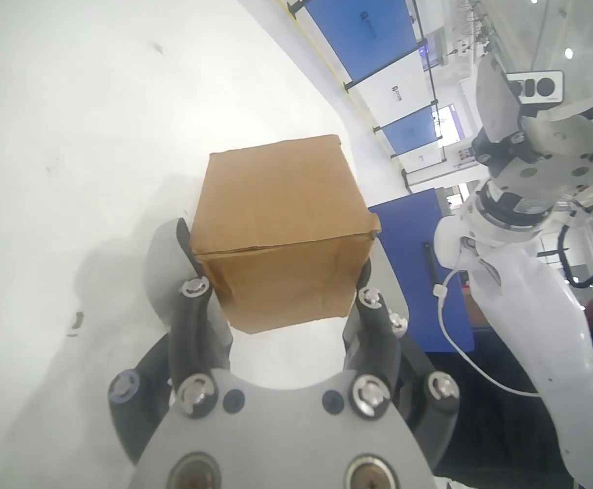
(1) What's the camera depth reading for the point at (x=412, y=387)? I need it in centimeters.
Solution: Depth: 7.3 cm.
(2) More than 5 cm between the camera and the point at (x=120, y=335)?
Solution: Yes
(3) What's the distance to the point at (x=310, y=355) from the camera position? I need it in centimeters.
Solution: Close to 25.5 cm.
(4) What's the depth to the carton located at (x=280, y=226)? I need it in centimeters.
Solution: Depth: 9.7 cm.
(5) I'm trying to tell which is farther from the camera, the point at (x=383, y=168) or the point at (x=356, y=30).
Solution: The point at (x=383, y=168), it's more distant.
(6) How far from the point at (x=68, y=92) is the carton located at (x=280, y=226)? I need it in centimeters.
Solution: My estimate is 14.6 cm.
